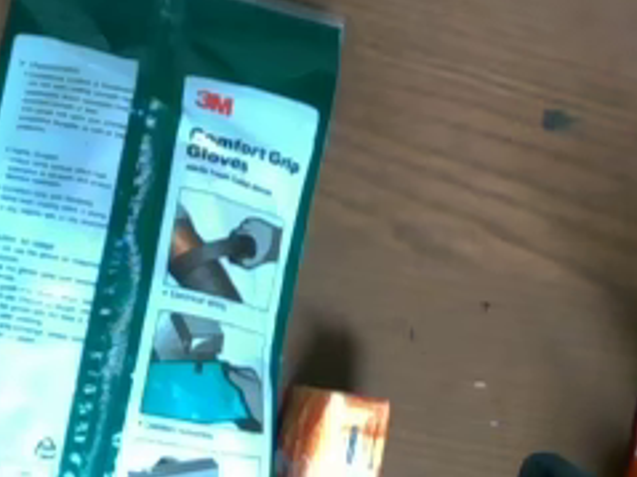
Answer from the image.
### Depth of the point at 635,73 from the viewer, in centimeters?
Approximately 46.0cm.

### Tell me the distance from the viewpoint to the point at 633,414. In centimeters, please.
Around 43.6cm.

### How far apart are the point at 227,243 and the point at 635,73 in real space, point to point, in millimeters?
About 239mm, straight-line.

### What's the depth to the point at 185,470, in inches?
12.5in or so.

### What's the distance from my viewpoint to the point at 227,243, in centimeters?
Depth: 33.6cm.

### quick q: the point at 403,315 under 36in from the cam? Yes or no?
yes

